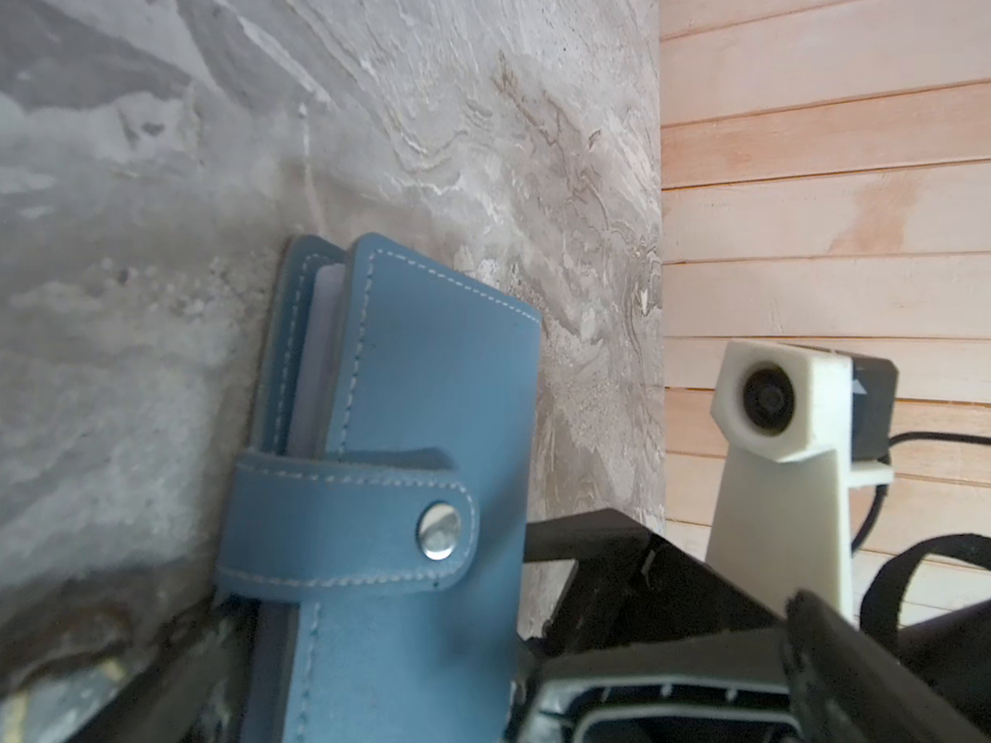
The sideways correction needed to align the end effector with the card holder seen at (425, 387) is 2 centimetres to the left.
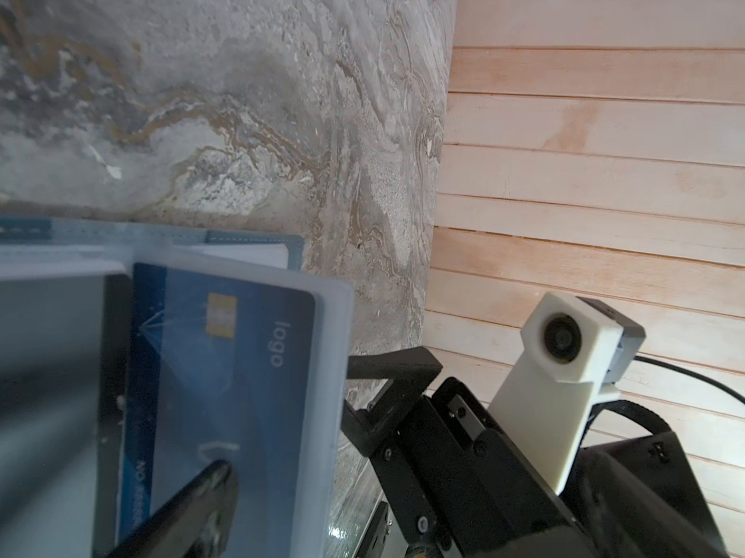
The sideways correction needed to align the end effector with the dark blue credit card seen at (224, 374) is 5 centimetres to the left.
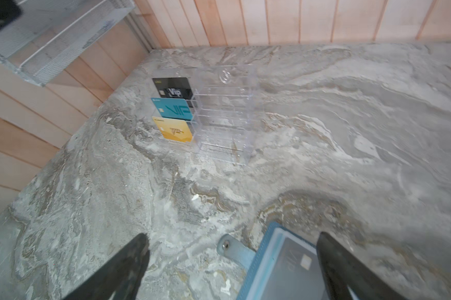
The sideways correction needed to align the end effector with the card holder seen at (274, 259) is 5 centimetres to the right.
